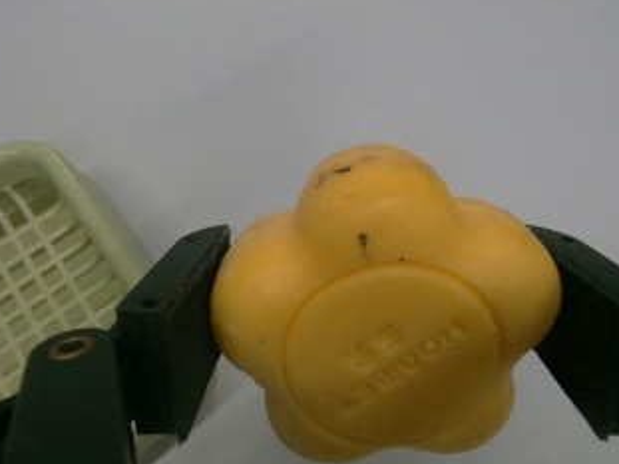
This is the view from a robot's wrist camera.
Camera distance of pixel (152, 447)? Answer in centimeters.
14.6 cm.
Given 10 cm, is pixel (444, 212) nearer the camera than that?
Yep.
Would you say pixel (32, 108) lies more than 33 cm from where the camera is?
Nope.
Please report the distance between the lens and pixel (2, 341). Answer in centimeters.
15.6 cm.
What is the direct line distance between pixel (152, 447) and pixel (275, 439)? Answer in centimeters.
4.2 cm.
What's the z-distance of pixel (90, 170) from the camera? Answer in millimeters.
200 mm.
